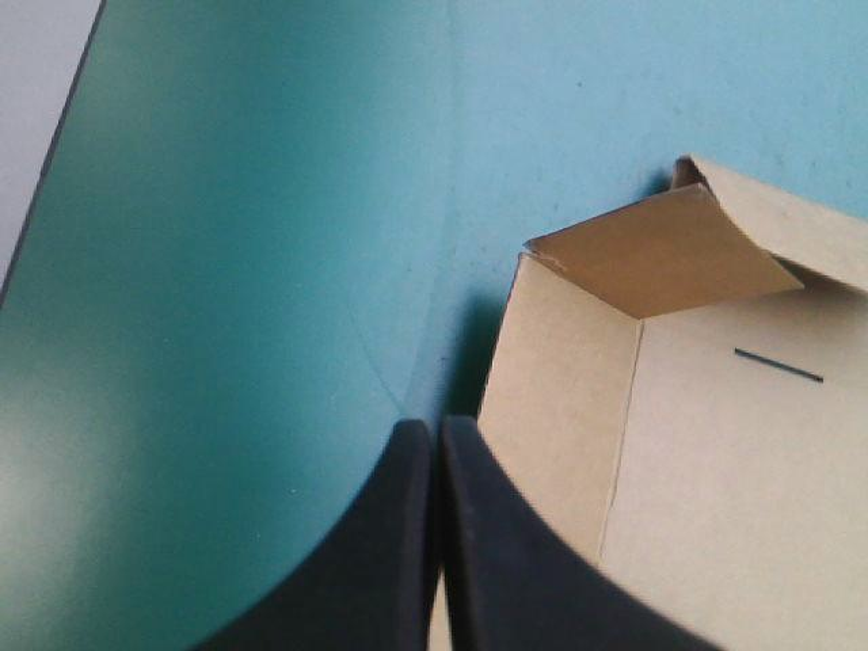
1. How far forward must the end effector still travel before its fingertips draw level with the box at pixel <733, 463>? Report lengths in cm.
19.4 cm
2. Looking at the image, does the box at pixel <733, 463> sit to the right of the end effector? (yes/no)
Yes
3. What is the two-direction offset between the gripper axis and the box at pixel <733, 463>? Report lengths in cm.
Right: 15.8 cm, then down: 13.6 cm
